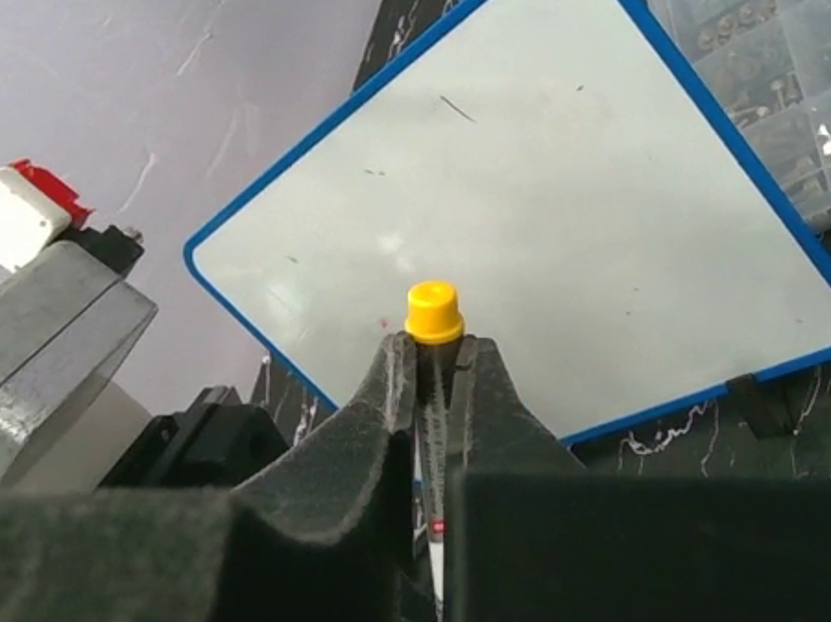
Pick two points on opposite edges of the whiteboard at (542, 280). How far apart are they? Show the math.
Physical span ≈ 20.9 cm
Opposite edges: (371, 82), (658, 415)
Apparent span = √((658 - 371)² + (415 - 82)²) = 440 px
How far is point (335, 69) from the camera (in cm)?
79.4
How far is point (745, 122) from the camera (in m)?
0.39
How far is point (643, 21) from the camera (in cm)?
28.3
